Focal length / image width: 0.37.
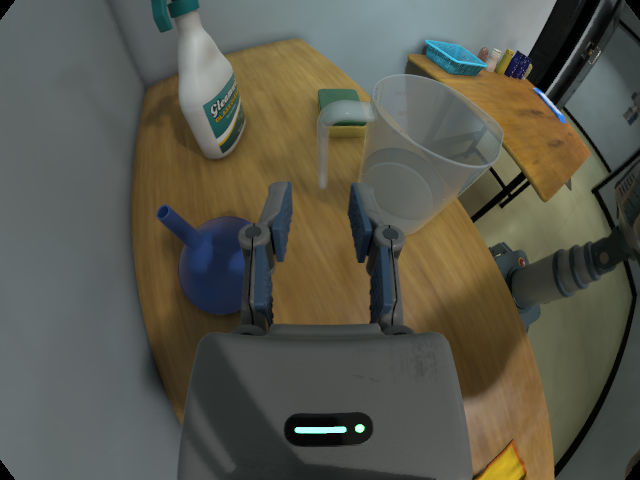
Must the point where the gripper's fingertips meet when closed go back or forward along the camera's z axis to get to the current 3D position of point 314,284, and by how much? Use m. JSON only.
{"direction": "forward", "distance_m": 0.110}

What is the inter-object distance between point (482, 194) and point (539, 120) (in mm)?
784

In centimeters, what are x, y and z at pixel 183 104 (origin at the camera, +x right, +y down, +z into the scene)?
(-15.8, -15.7, 20.7)

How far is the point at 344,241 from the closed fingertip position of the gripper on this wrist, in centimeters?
13.3

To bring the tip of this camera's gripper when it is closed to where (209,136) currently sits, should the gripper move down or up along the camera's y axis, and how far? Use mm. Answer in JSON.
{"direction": "up", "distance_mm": 117}

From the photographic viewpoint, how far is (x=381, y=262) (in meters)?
0.092

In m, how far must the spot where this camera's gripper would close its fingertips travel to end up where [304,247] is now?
0.128

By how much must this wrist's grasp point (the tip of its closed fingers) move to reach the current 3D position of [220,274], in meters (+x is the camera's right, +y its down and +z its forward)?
(-0.092, 0.048, 0.065)

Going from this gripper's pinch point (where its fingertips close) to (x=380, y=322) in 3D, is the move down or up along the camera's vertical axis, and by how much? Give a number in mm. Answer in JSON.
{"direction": "down", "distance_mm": 47}

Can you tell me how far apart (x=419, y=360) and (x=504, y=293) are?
30.1 cm

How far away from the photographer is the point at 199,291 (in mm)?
207

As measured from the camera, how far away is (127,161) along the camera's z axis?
28.8cm

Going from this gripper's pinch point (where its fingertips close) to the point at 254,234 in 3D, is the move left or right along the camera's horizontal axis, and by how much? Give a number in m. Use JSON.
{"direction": "left", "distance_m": 0.029}

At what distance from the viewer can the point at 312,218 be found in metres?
0.274

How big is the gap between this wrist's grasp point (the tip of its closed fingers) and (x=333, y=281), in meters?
0.128

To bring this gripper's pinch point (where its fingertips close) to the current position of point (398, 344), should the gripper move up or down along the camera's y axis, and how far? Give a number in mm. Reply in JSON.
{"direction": "down", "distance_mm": 43}

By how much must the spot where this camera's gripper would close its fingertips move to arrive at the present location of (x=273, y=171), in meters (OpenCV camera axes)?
(-0.063, -0.075, 0.163)

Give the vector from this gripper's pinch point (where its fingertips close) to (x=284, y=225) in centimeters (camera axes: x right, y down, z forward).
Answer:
(-1.9, 0.9, -1.8)

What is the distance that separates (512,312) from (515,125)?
0.693 metres

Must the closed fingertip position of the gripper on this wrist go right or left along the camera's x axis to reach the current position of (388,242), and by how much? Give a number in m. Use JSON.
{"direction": "right", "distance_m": 0.029}
